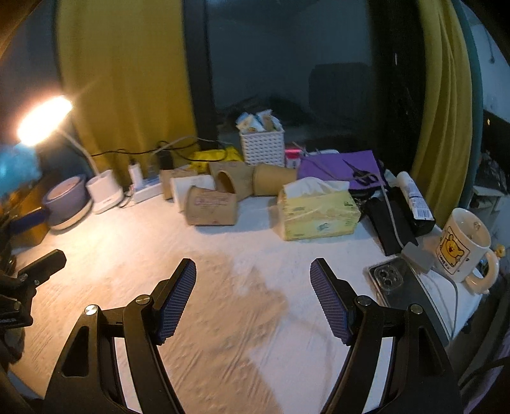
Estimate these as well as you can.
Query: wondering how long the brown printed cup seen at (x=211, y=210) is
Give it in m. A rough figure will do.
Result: 0.09 meters
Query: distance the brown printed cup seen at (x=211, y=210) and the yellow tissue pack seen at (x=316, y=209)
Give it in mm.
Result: 163 millimeters
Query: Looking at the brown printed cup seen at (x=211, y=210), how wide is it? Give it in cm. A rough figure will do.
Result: 6 centimeters
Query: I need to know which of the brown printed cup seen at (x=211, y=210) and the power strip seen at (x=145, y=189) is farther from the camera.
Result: the power strip
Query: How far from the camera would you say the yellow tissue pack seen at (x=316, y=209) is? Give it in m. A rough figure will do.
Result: 0.28 meters
